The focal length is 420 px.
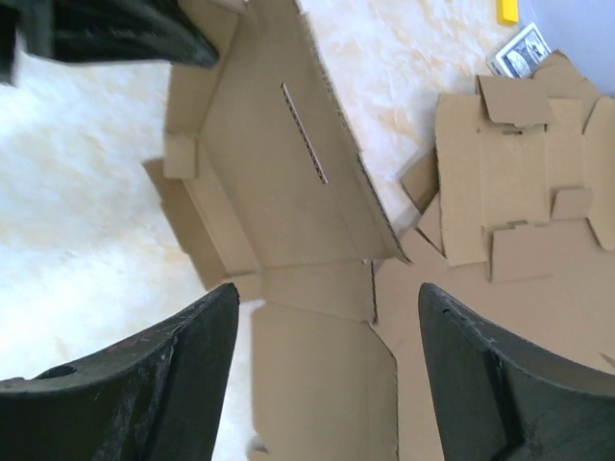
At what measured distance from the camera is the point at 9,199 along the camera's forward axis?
346 mm

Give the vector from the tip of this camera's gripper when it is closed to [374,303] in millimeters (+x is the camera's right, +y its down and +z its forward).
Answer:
(23, 13, 42)

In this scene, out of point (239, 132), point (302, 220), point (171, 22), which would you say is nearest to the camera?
point (171, 22)

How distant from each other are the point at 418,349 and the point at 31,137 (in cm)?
39.8

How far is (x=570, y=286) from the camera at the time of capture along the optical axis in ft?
1.595

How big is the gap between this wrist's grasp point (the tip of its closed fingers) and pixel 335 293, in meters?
0.075

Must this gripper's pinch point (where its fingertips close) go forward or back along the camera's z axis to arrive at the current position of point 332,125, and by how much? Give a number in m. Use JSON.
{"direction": "forward", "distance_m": 0.024}

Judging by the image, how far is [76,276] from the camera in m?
0.355

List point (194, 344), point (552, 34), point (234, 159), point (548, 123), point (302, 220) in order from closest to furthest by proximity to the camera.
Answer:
point (194, 344) < point (302, 220) < point (234, 159) < point (548, 123) < point (552, 34)

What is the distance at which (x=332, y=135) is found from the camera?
17.5cm

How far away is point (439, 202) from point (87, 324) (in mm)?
349

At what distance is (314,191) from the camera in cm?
21.0

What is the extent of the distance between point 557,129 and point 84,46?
49.6 centimetres

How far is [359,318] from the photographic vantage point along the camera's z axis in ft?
0.664

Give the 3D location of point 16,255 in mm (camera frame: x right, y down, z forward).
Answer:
(-230, 20, 344)

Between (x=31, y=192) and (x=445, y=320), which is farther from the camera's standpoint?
(x=31, y=192)

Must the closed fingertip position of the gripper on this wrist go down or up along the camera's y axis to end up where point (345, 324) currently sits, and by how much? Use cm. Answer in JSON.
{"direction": "down", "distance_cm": 2.8}

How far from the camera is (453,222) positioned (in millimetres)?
438

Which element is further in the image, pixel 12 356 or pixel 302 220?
pixel 12 356

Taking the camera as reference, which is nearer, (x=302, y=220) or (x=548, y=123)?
(x=302, y=220)

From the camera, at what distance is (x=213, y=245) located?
0.390m

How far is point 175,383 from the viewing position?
91mm

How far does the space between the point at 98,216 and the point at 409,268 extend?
0.949 ft

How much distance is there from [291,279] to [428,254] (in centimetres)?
19.1

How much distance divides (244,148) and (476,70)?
37.3 centimetres

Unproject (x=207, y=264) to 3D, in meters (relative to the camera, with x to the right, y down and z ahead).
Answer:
(-0.091, 0.031, 0.387)

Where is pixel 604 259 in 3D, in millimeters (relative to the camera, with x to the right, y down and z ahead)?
(383, 38, 503)
